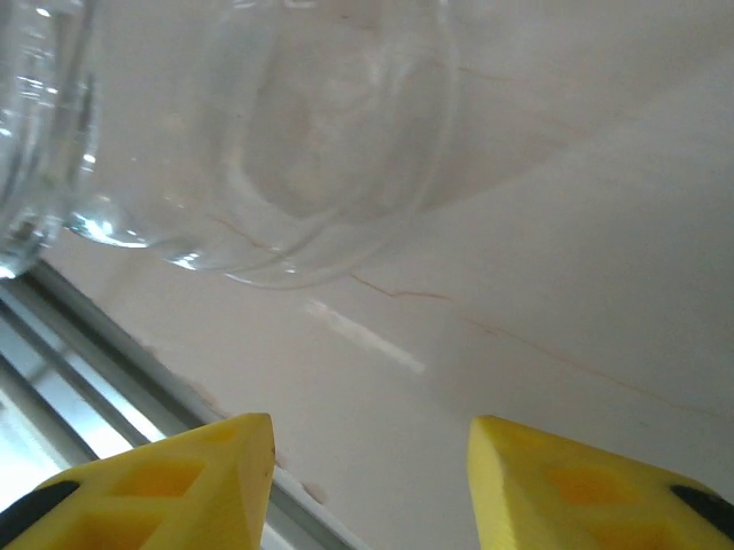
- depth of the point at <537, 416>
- Around 11.8 cm
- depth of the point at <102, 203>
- Around 19.9 cm
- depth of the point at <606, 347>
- Around 11.0 cm
